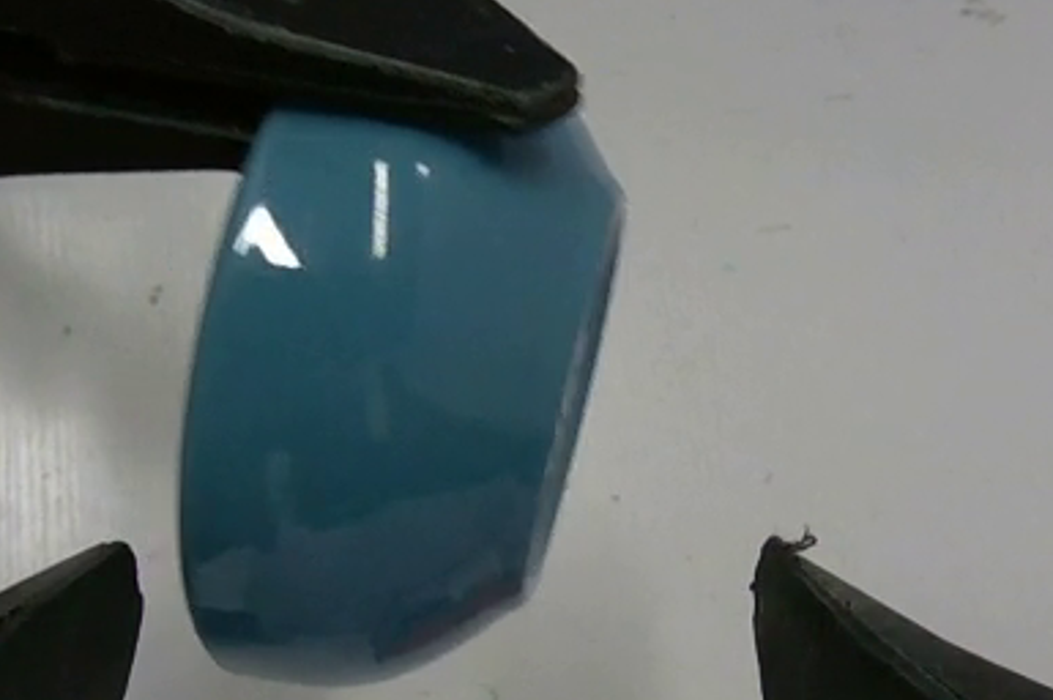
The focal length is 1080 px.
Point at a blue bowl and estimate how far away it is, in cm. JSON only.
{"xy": [411, 283], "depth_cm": 13.2}
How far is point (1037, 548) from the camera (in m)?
0.519
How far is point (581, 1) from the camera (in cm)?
54.1
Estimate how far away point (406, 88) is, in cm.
13.2
